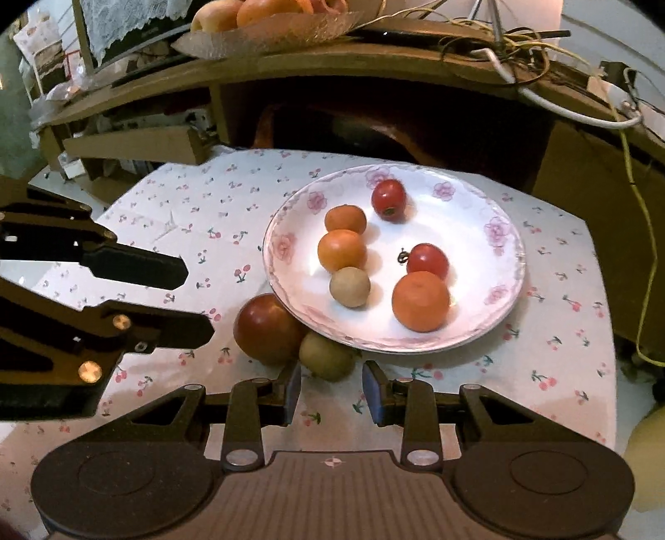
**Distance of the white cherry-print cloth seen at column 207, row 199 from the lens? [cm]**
The depth is 31.1 cm.

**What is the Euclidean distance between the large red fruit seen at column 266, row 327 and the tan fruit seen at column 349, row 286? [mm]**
My estimate is 56 mm.

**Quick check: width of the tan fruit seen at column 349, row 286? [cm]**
roughly 2.6 cm

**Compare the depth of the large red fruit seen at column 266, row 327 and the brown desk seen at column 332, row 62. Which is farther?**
The brown desk is further away.

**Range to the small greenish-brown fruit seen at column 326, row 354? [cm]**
16.6 cm, roughly.

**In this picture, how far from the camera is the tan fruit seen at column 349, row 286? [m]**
0.187 m from the camera.

